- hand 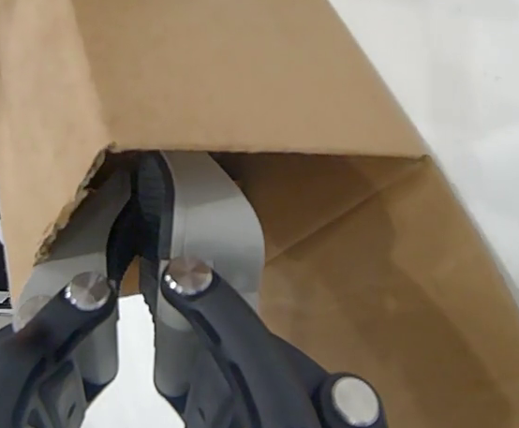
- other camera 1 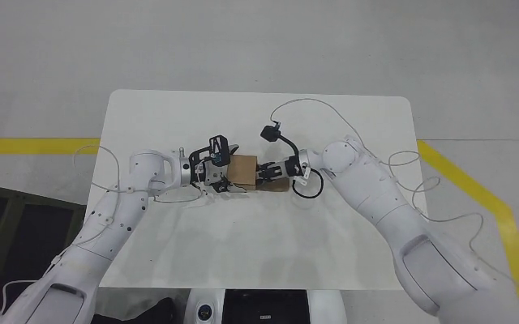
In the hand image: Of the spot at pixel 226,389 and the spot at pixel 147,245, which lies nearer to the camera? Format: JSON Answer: {"estimate": "spot at pixel 226,389"}
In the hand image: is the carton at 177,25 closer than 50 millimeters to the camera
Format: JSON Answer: {"estimate": false}
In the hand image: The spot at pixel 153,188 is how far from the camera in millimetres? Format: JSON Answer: {"estimate_mm": 104}
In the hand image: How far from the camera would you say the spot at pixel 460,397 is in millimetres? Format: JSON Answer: {"estimate_mm": 111}
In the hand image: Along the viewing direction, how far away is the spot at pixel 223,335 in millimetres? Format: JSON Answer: {"estimate_mm": 79}
